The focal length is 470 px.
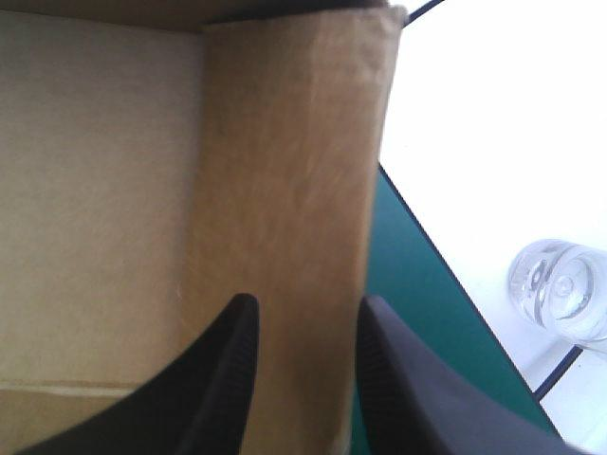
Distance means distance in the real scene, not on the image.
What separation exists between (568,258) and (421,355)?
10.45 inches

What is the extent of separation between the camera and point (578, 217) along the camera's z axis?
1.045 ft

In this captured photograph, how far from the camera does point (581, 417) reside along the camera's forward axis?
0.336 meters

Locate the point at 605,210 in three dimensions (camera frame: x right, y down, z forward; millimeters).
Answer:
(205, 4, 320)

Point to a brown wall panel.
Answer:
(289, 181)

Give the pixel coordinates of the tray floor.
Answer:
(96, 190)

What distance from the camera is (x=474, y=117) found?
302 millimetres

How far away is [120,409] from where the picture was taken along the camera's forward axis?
7.0cm

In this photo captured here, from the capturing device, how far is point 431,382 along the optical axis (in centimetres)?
8.0

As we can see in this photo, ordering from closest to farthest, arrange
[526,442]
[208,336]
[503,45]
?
[526,442], [208,336], [503,45]

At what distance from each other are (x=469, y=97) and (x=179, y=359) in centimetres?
26.7

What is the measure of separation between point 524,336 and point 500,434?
0.293 metres

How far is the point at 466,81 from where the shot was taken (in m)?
0.298

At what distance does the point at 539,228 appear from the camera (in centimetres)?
31.6

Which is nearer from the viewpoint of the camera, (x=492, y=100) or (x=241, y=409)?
(x=241, y=409)

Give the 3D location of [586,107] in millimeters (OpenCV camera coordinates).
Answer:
(186, -64, 310)

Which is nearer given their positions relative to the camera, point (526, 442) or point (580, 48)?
point (526, 442)

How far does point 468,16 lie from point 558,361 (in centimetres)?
24.0

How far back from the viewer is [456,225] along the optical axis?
1.012 feet
